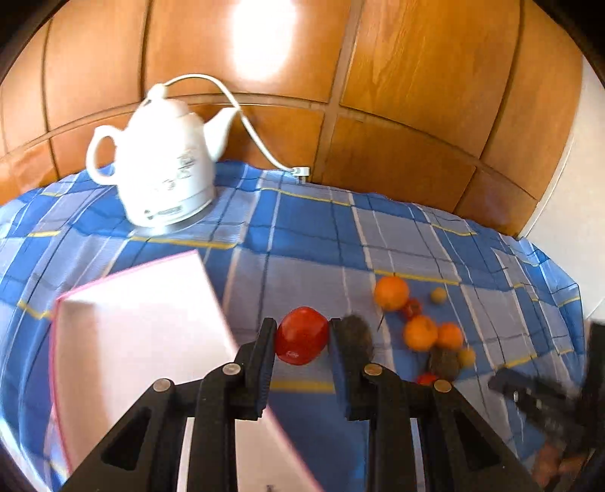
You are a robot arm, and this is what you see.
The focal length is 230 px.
In this photo, does point (283, 139) lie less than 24 centimetres from the point the shot was taken from?
No
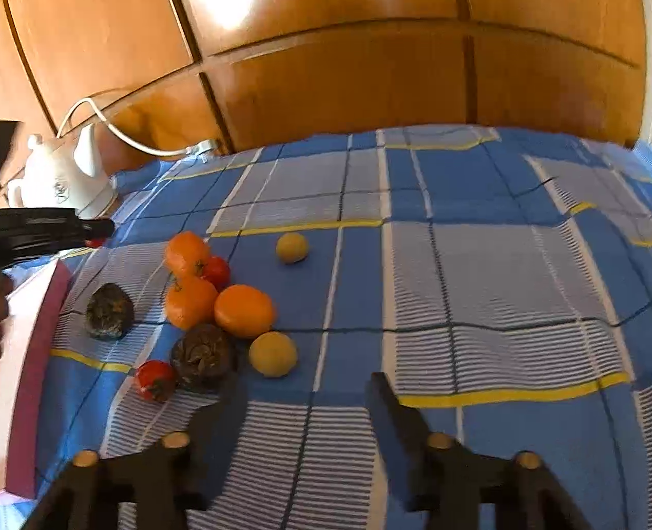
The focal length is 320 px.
In this photo, does point (304, 214) lie less than 37 centimetres from the point the shot was taken from?
Yes
